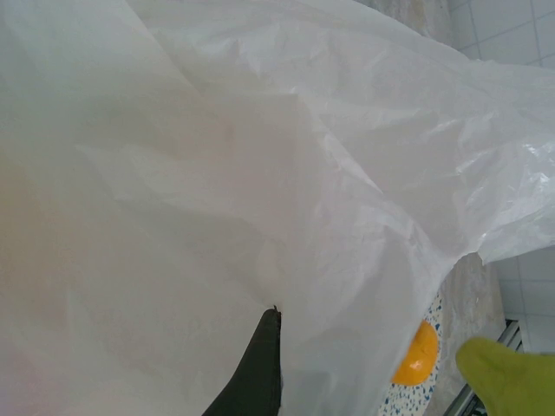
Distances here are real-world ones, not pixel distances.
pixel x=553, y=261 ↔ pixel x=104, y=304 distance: 30.0 inches
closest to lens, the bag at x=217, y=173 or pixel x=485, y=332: the bag at x=217, y=173
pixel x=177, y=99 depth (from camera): 9.1 inches
